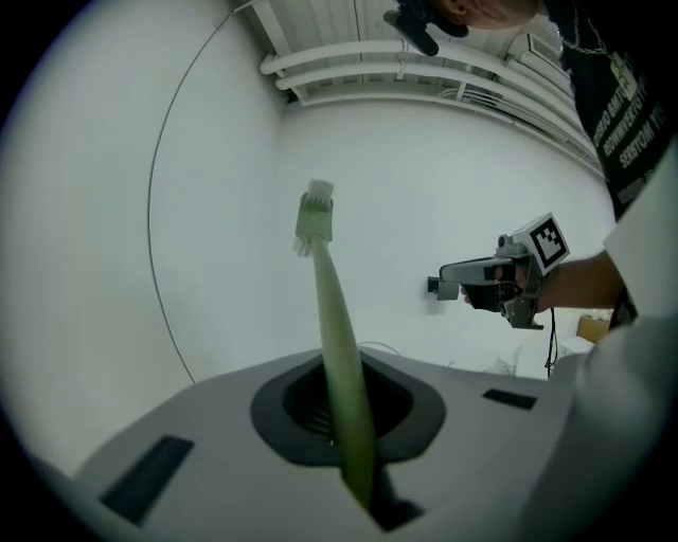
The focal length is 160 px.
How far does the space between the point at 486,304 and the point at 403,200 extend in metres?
0.84

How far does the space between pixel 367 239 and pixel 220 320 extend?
0.84 metres

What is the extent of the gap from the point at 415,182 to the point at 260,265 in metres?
1.07

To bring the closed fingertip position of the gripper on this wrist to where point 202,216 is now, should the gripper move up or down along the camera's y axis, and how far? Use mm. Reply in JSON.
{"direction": "up", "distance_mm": 269}

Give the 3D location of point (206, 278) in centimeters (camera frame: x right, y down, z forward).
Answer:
(-53.6, 3.4, 52.8)

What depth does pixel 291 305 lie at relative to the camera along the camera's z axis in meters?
1.00

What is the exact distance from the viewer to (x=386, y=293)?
886 mm

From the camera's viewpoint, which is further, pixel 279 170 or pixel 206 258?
pixel 279 170

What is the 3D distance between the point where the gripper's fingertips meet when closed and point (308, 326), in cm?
95.0

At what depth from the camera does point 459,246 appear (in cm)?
81.8

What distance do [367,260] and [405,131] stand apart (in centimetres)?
95.2

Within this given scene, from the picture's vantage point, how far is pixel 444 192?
0.82 metres

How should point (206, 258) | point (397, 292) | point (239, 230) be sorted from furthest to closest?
point (397, 292)
point (239, 230)
point (206, 258)

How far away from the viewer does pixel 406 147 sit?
851 mm

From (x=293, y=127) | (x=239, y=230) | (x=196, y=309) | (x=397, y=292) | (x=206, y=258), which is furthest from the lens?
(x=293, y=127)

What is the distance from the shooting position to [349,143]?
910 mm

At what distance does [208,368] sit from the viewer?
1.540ft

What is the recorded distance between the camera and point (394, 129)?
2.817 ft

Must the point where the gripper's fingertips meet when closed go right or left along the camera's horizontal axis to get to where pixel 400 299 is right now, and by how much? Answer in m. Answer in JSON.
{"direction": "right", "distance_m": 0.340}

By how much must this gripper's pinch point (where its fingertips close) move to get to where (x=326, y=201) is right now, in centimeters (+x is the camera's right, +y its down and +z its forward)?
(-2.6, -14.8, 9.9)

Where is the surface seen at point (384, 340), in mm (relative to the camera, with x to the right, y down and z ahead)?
(260, 416, 885)

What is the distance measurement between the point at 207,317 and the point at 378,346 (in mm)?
734

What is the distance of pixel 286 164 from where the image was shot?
3.256 ft

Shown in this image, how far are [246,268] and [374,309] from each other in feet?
2.45

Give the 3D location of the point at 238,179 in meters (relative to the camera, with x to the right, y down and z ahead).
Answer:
(-0.520, -0.469, 0.674)

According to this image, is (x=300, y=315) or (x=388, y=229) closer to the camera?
(x=388, y=229)

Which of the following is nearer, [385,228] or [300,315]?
[385,228]
